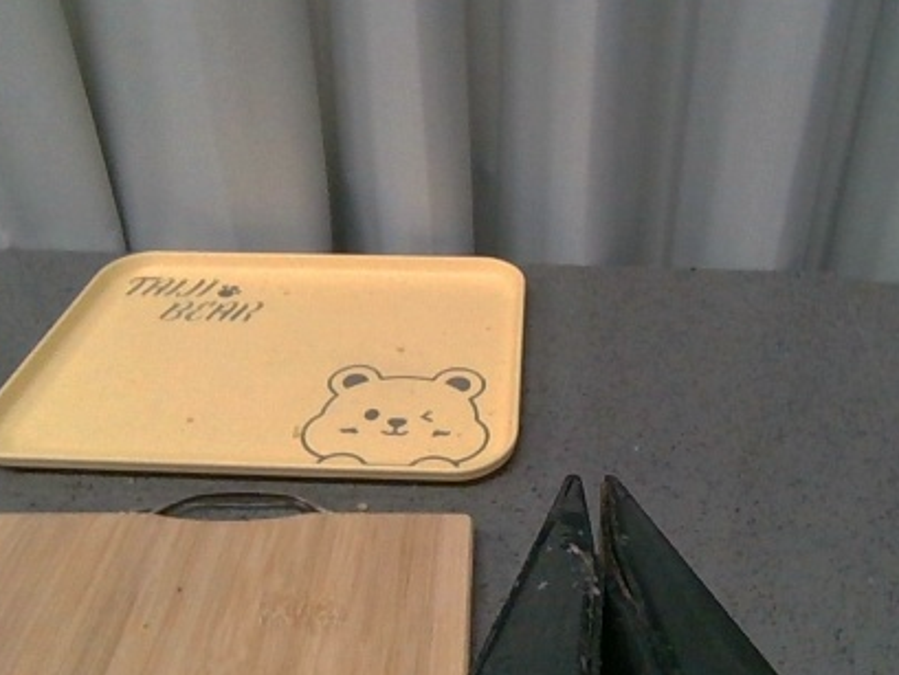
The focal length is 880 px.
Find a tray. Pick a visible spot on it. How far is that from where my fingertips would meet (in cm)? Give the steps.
Where the fingertips would meet: at (564, 500), depth ≈ 10.0 cm
Tray: at (238, 363), depth ≈ 56.7 cm
Ahead = object depth - fingertip depth = 56.7 - 10.0 = 46.7 cm
Right of the fingertips ≈ -17.4 cm
Down from the fingertips ≈ 1.7 cm
Total distance = √(ahead² + right² + down²) = √(46.7² + (-17.4)² + 1.7²) = 49.9 cm
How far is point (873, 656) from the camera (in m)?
0.380
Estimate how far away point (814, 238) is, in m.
0.684
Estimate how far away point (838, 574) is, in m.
0.419
